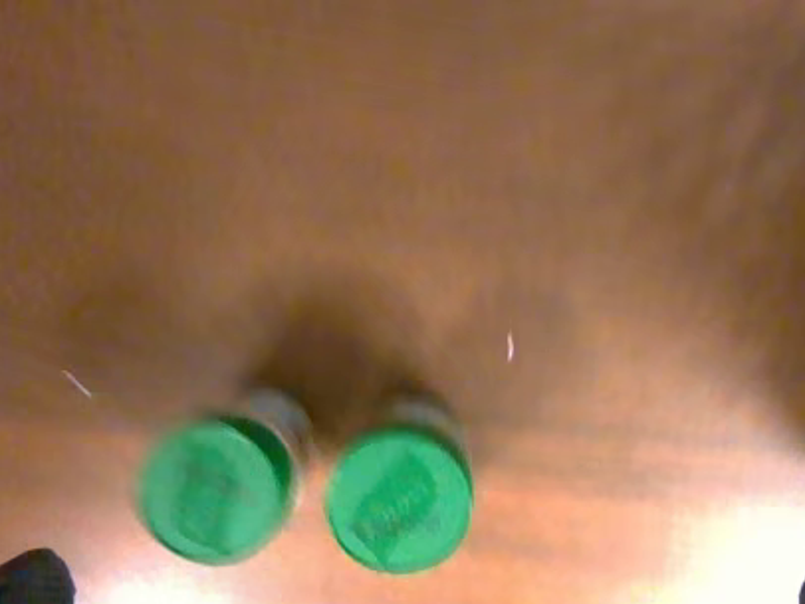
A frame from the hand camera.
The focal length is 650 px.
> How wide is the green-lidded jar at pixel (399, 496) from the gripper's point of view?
approximately 6.4 cm
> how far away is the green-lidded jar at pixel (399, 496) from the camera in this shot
approximately 29.4 cm
